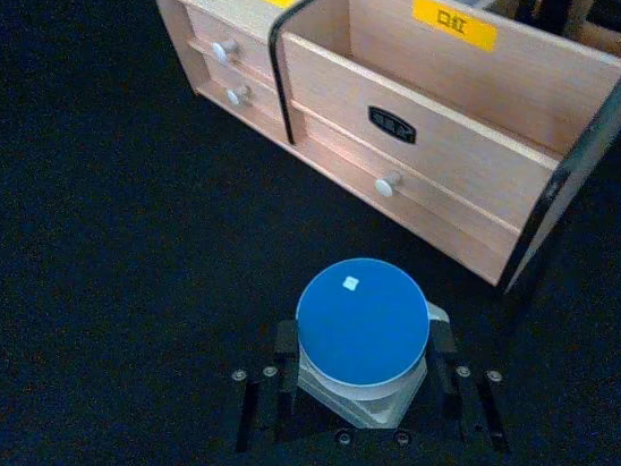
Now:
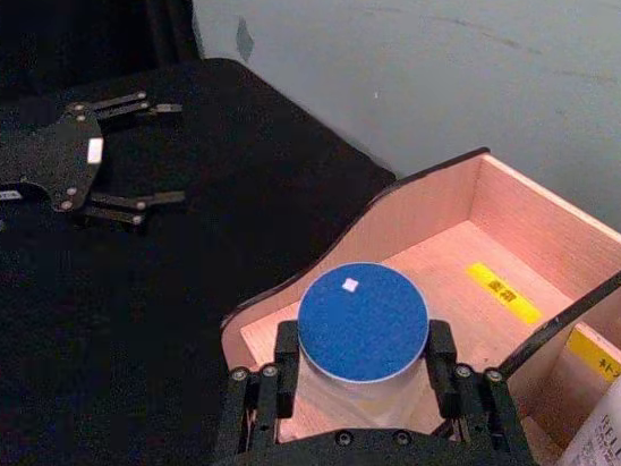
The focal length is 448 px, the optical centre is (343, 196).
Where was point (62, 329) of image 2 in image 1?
[13, 89]
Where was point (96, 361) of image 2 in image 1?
[56, 99]
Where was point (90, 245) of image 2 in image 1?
[7, 36]
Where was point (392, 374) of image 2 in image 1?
moved
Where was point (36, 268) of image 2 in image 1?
out of view
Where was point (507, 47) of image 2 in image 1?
out of view
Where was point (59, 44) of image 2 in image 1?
out of view
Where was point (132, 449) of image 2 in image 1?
[112, 134]
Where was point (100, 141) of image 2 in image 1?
out of view
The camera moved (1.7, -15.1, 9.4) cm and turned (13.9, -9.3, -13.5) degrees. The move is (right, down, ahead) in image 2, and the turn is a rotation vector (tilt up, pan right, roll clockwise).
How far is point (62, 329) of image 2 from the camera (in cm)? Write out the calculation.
Same point in image 1: (13, 89)
Lens distortion: small
Without the rotation = (13, 89) rotated by (-13.9, 9.3, 13.5) degrees = (141, 147)
Disparity in y = 147 - 329 = -182 px
Pixels from centre = 147 - 196 = -49 px
Depth = (focal length · move down - pixels from centre · move ahead) / disparity = (448 · (-15.1) - (-49) · 9.4) / (-182) = (-6764.8 - (-460.6)) / (-182) = -6304.2 / (-182) = 34.6 cm
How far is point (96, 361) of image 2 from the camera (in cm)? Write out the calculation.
Same point in image 1: (56, 99)
Lens distortion: small
Without the rotation = (56, 99) rotated by (-13.9, 9.3, 13.5) degrees = (172, 163)
Disparity in y = 163 - 361 = -198 px
Pixels from centre = 163 - 196 = -33 px
Depth = (focal length · move down - pixels from centre · move ahead) / disparity = (448 · (-15.1) - (-33) · 9.4) / (-198) = (-6764.8 - (-310.2)) / (-198) = -6454.6 / (-198) = 32.6 cm
